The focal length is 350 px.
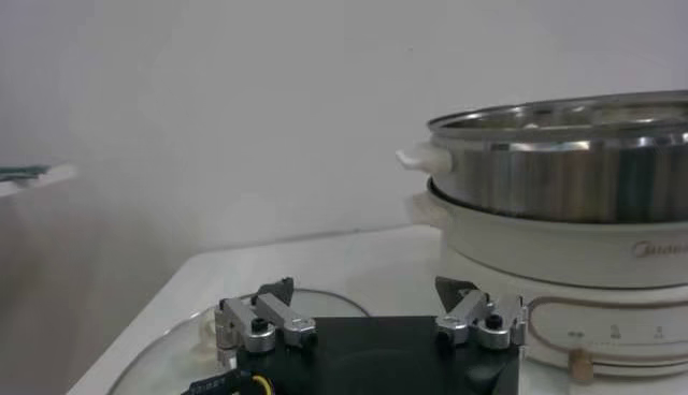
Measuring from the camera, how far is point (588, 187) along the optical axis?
25.4cm

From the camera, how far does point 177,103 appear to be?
62.6 cm

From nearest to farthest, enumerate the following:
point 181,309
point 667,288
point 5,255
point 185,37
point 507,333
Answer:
1. point 507,333
2. point 667,288
3. point 181,309
4. point 185,37
5. point 5,255

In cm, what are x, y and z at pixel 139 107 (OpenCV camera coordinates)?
(-37.1, -16.6, 62.4)

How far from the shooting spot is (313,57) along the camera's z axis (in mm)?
614

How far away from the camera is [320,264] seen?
1.931 ft

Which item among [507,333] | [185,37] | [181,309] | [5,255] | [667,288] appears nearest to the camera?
[507,333]

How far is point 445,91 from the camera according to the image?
64.1 cm

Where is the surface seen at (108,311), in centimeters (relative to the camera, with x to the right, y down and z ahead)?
(-50.2, 23.3, 73.3)

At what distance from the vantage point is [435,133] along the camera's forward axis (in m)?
0.365

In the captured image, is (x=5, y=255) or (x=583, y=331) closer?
(x=583, y=331)

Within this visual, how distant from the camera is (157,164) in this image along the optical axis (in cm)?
65.4

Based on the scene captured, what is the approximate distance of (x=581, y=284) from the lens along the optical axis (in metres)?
0.281

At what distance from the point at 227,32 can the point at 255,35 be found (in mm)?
47

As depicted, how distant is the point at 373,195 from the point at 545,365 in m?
0.420

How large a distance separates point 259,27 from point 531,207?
52.8 centimetres

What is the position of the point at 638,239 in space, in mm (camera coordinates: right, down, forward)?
(212, 28, 255)

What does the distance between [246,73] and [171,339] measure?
1.435ft

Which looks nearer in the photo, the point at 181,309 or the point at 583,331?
the point at 583,331

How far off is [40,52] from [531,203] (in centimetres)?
77.7

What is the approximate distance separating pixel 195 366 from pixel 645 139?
448 mm

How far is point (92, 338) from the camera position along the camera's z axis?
29.52 inches

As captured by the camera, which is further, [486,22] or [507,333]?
[486,22]
